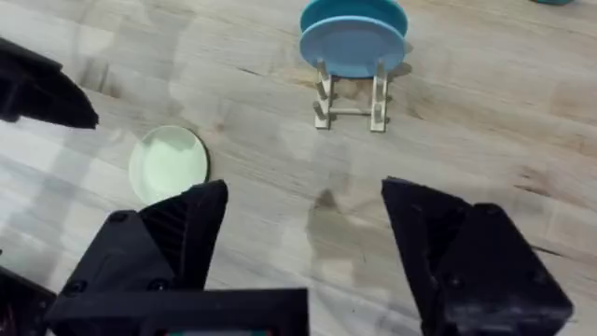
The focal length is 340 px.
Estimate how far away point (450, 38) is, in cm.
41.5
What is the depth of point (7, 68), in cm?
24.9
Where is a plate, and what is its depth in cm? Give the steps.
Position in the image: (351, 41)
Opposite edges: (299, 47), (404, 47)
Span in the image = 404 - 299 = 105 px
True span: about 10.8 cm
Depth = focal length * true span / span in the image = 340 * 10.8 / 105 = 35.0 cm
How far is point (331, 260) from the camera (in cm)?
41.4
